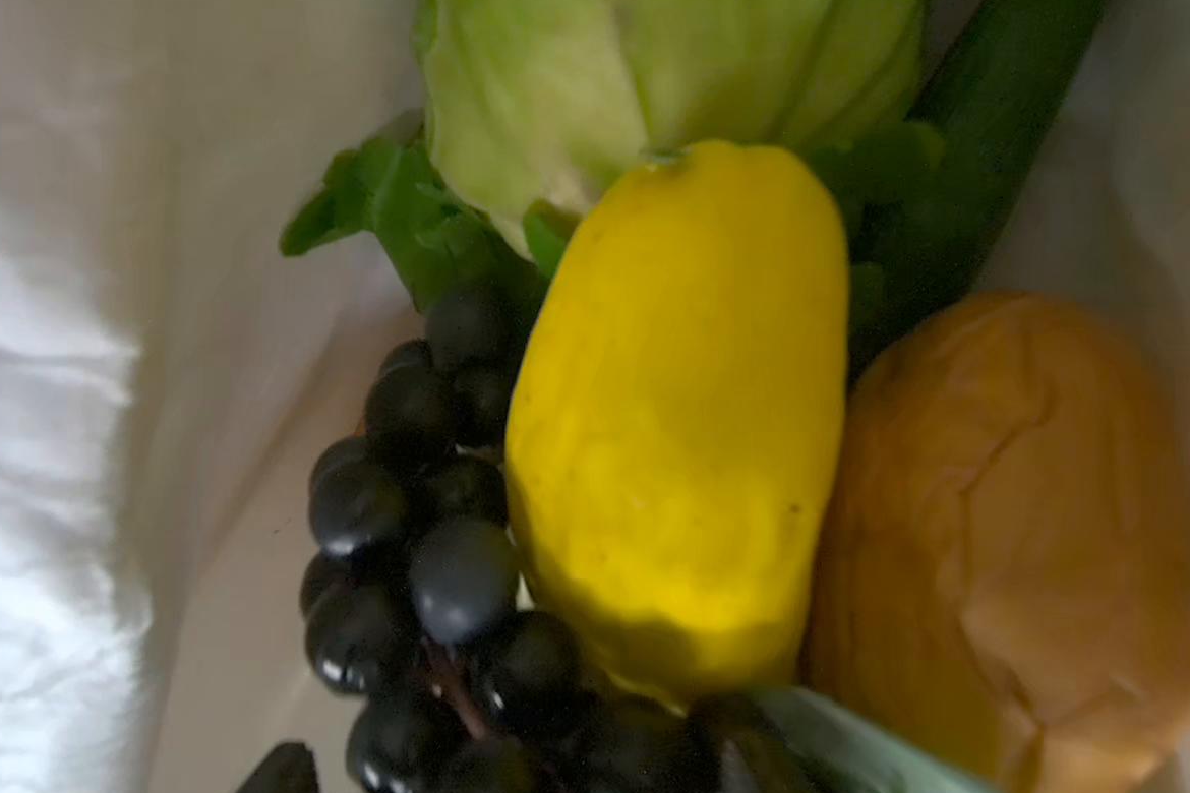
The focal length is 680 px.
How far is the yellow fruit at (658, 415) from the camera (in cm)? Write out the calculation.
Real size: about 4.7 cm
Endpoints: (514, 394), (837, 443)
Size in pixels = sqrt((837 - 514)^2 + (443 - 394)^2) = 327 px
Depth = focal length * real size / size in pixels = 680 * 4.7 / 327 = 9.8 cm
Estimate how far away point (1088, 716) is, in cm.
9.2
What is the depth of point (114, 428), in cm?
7.8
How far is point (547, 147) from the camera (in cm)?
10.9
